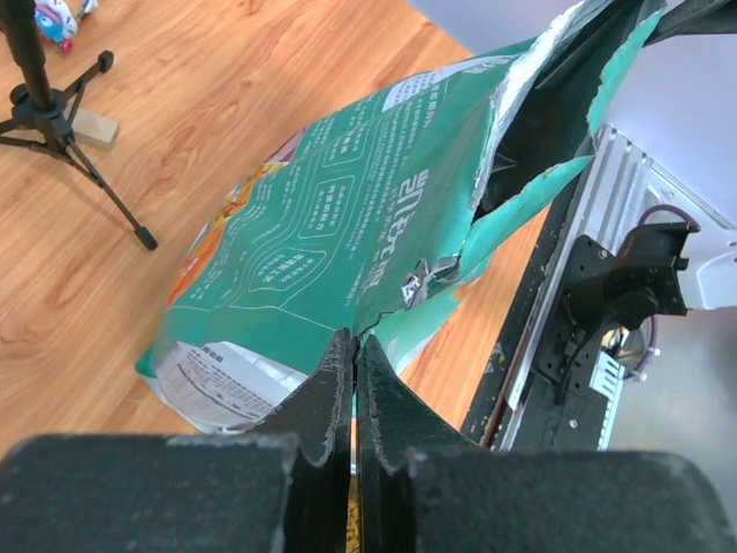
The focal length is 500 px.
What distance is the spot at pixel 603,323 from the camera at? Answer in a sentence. The range from the camera to the spot at pixel 603,323 is 54cm.
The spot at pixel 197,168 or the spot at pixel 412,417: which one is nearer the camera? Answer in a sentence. In this photo, of the spot at pixel 197,168 and the spot at pixel 412,417, the one closer to the camera is the spot at pixel 412,417.
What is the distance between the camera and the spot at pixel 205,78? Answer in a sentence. Along the camera's viewing axis, the spot at pixel 205,78 is 50cm out.
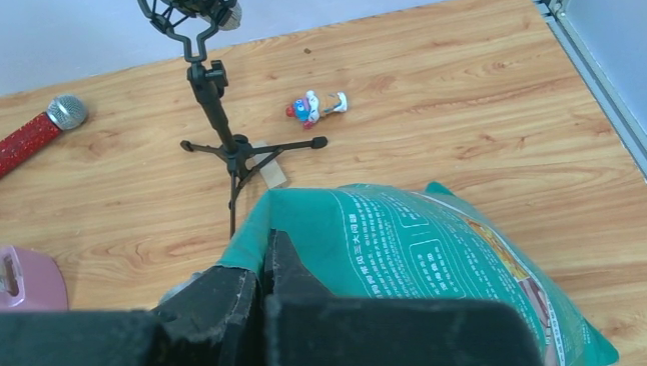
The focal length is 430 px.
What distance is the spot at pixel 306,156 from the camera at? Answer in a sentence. The range from the camera to the spot at pixel 306,156 is 56cm.
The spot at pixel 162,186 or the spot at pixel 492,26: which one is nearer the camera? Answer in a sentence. In this photo, of the spot at pixel 162,186 and the spot at pixel 492,26, the one closer to the camera is the spot at pixel 162,186.
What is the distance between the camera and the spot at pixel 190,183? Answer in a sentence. Along the camera's viewing axis, the spot at pixel 190,183 is 56cm out.
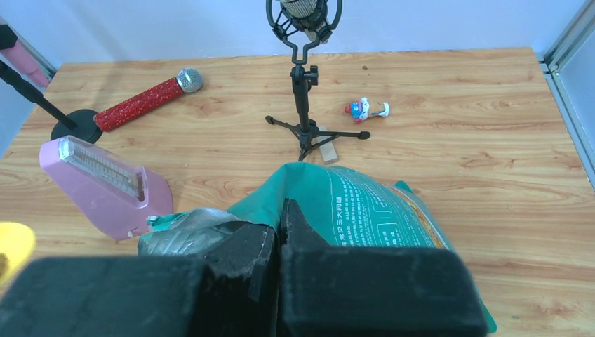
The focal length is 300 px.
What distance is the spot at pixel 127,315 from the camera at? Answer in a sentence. The range from the camera to the spot at pixel 127,315 is 3cm.
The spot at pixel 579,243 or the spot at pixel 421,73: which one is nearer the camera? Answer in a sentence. In this photo, of the spot at pixel 579,243 and the spot at pixel 421,73, the one closer to the camera is the spot at pixel 579,243.
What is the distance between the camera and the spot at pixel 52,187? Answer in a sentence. Along the camera's viewing axis, the spot at pixel 52,187 is 58cm out.
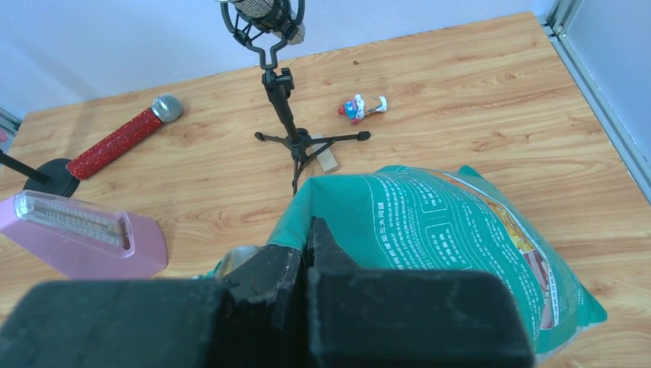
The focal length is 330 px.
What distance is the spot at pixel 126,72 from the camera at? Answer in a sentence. The range from the camera to the spot at pixel 126,72 is 68cm.
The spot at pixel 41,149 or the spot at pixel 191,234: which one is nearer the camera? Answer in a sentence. In this photo, of the spot at pixel 41,149 and the spot at pixel 191,234, the one closer to the camera is the spot at pixel 191,234.
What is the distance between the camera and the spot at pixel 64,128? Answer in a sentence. Along the camera's viewing axis, the spot at pixel 64,128 is 71cm out.
